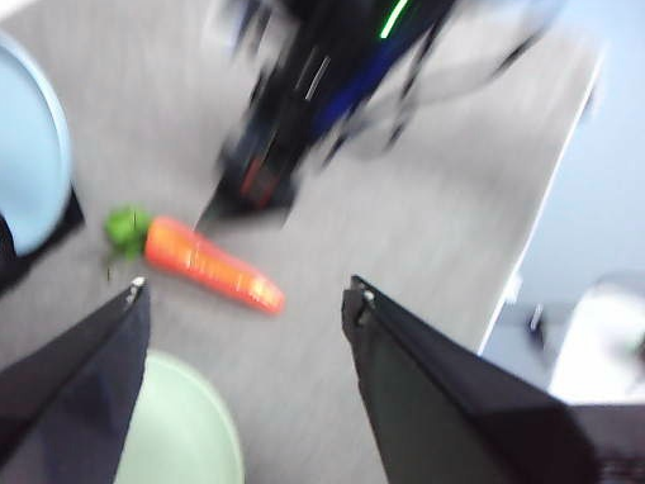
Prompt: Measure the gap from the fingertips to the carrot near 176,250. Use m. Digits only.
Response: 0.396

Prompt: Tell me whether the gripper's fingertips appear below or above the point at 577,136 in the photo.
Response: below

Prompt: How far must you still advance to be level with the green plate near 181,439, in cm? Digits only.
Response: 22.5

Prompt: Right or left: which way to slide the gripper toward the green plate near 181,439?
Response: left

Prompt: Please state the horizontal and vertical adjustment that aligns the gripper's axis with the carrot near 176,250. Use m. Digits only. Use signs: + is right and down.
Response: -0.066, 0.170

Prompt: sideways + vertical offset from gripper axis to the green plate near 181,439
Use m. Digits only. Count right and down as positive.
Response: -0.051, 0.264

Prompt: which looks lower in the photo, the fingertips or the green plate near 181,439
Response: the green plate near 181,439

